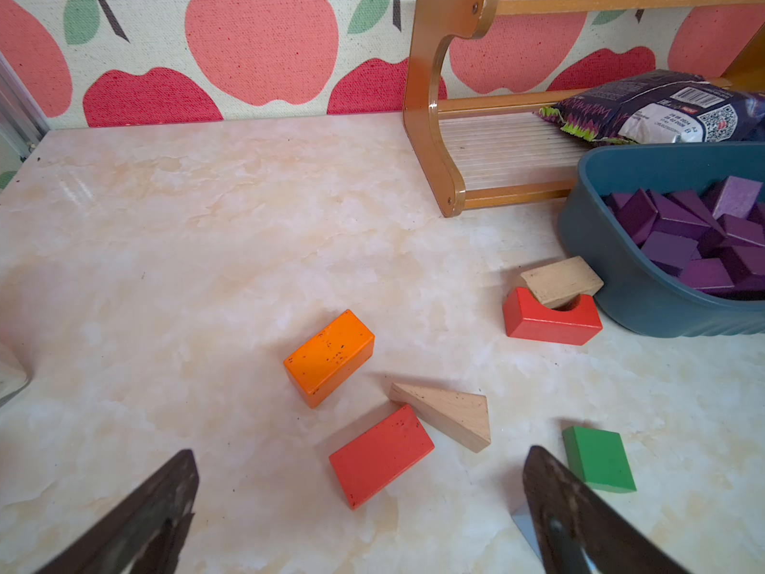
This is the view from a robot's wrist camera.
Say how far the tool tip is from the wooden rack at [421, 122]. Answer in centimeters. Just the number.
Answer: 35.6
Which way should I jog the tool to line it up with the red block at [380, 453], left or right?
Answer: right
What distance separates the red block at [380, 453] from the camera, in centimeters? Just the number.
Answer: 19.6
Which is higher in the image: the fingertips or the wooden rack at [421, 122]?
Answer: the wooden rack at [421, 122]
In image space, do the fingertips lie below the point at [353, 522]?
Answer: no
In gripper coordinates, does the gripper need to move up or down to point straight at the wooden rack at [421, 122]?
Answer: up
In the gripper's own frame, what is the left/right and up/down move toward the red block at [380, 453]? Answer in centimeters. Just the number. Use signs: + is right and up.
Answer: 1.4, -9.0
